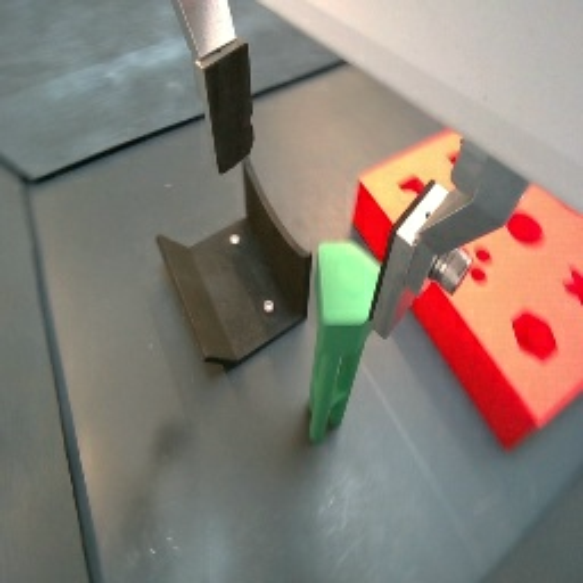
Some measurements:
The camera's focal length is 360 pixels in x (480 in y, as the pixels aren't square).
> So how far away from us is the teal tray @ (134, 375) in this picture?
I can't tell, because I don't see any teal tray.
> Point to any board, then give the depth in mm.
(513, 297), 307mm
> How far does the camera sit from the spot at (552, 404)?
~265mm
